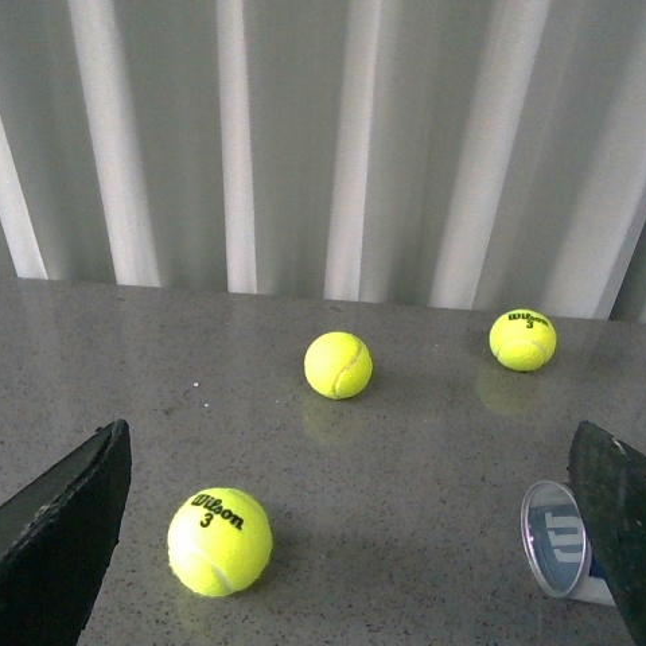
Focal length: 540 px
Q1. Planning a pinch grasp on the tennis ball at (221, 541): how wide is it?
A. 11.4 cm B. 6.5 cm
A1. B.

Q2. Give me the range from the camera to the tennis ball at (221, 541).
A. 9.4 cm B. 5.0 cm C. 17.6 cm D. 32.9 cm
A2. D.

